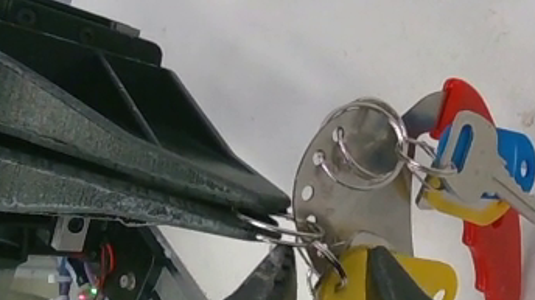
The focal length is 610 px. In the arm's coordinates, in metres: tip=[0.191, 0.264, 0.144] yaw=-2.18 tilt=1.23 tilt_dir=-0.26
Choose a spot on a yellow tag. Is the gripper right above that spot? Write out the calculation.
Yellow tag: at (481, 215)
Where the gripper would land: (345, 260)
Error right in the image ~ 0.006 m
Error up in the image ~ 0.018 m
Image right, in the arm's axes = (cos(yaw), sin(yaw)) = (cos(-2.18), sin(-2.18)) = (-0.572, -0.820)
Image up, in the arm's axes = (-sin(yaw), cos(yaw)) = (0.820, -0.572)
Move = error right * image right + error up * image up = 0.006 * (-0.572, -0.820) + 0.018 * (0.820, -0.572) = (0.011, -0.015) m
New position = tip + move = (0.191, 0.264) + (0.011, -0.015) = (0.202, 0.249) m
Length of the move = sqrt(0.011**2 + (-0.015)**2) = 0.019 m
Lined up (within 0.02 m)? 0.019 < 0.02, so yes
